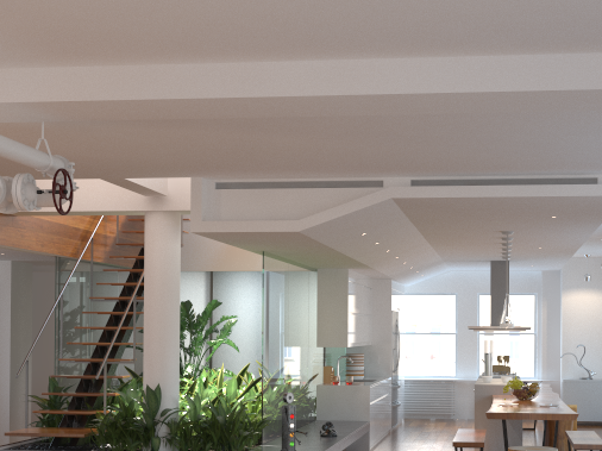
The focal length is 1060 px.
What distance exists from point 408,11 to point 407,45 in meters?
0.52

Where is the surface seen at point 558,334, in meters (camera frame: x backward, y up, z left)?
(-17.42, -1.83, -4.33)

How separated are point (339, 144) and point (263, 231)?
5.39 ft

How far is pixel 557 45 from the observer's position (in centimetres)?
487

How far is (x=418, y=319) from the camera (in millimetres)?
18126

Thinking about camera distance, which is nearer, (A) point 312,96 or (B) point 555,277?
(A) point 312,96

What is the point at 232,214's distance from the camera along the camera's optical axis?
8623 millimetres

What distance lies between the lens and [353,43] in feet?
16.1

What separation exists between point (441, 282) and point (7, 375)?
769 centimetres

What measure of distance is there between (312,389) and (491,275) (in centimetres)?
377

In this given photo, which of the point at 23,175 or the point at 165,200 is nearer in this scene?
the point at 23,175

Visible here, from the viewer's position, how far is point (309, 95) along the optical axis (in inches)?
205

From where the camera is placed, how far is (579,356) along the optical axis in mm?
16876

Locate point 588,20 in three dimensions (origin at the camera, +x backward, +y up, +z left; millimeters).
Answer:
(-4473, 863, -1215)

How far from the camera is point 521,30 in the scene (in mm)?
4634

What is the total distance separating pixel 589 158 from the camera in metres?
7.38

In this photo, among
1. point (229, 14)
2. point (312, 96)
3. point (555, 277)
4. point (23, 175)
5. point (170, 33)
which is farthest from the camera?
point (555, 277)

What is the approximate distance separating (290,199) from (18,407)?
6.61 m

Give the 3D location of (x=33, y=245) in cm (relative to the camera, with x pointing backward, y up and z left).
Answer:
(-1074, -21, 265)

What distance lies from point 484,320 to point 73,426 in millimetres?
9196

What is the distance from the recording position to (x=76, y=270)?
12.1m

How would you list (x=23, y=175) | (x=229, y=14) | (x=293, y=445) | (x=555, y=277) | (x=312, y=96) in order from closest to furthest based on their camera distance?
(x=229, y=14) < (x=312, y=96) < (x=23, y=175) < (x=293, y=445) < (x=555, y=277)

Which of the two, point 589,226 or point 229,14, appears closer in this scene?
point 229,14
